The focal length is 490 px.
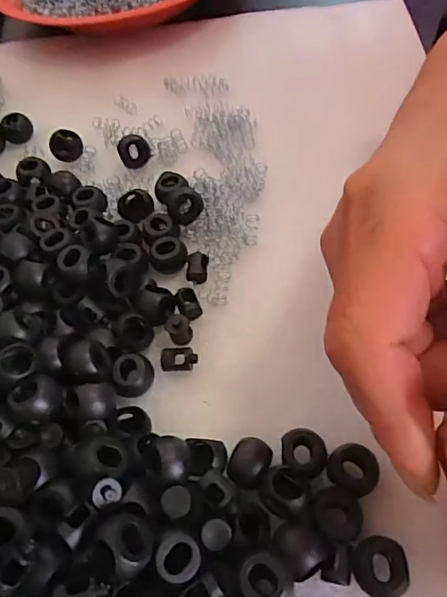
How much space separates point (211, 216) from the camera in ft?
0.79

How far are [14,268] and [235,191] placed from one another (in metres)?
0.11

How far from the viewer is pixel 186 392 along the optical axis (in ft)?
0.66

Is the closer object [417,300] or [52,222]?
[417,300]

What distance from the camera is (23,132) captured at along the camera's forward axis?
0.960 feet

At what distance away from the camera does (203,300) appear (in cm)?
22.3

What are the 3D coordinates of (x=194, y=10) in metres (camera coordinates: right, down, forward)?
(-0.020, -0.202, 0.341)

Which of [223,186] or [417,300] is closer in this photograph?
[417,300]

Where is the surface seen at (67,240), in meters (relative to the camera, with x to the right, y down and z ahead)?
(-0.070, -0.027, 0.225)

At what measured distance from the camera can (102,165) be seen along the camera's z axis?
0.28 meters

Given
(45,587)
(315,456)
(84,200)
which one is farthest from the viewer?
(84,200)

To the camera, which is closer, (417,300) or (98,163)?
(417,300)

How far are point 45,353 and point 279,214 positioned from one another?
126mm

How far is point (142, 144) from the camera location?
26.6 centimetres

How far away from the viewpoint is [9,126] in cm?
28.9

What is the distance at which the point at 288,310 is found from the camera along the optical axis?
0.720 ft

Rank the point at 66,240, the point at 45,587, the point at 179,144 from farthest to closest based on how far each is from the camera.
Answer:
the point at 179,144 → the point at 66,240 → the point at 45,587

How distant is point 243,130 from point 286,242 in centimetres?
8.3

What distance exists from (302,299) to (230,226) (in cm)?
5.2

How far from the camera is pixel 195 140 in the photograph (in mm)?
279

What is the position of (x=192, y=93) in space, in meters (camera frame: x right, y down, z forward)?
(-0.018, -0.126, 0.299)

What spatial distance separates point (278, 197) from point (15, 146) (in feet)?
0.53

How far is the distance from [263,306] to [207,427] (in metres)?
0.06
